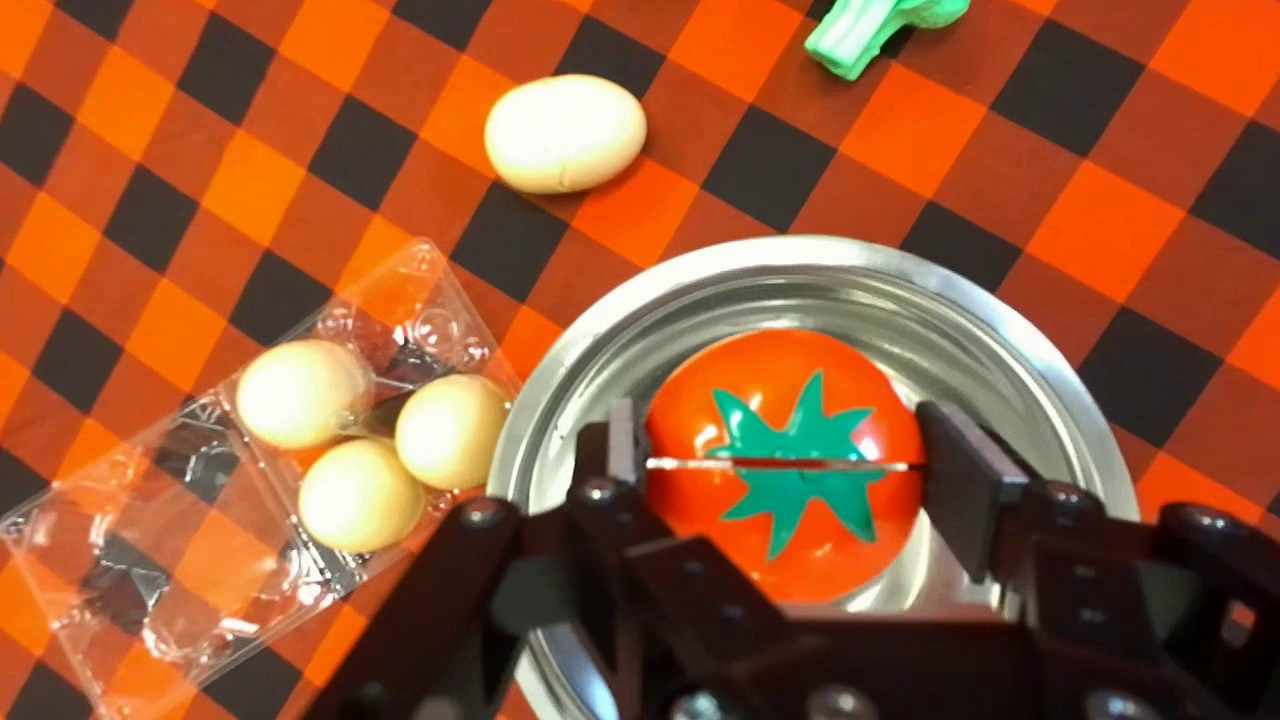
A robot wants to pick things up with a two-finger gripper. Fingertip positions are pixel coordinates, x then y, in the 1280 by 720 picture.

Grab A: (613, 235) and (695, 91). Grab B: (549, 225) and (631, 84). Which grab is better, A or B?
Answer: B

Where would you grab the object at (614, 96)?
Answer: [[573, 68], [577, 224]]

